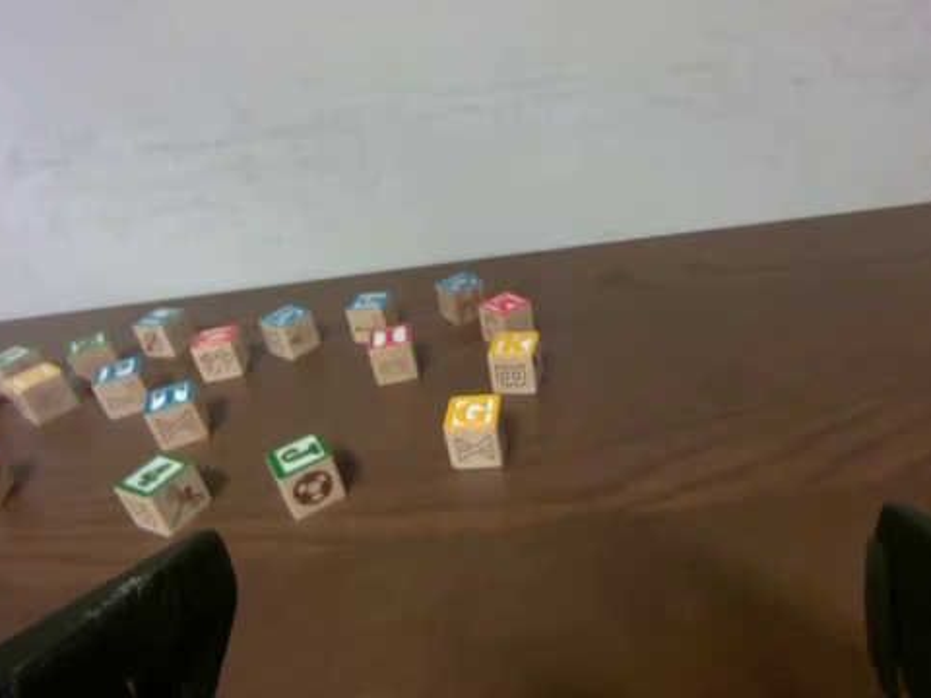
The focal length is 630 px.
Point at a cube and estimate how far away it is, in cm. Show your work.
Location: (163, 495)
Endpoints: (143, 465), (185, 523)
Size in pixels = √((185 − 143)² + (523 − 465)²) = 72 px
Actual size ≈ 4.0 cm
Depth = focal length × actual size ÷ size in pixels = 630 × 4.0 ÷ 72 = 35.0 cm
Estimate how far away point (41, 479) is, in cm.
39.7
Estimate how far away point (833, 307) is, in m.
0.47
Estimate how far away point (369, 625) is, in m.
0.28
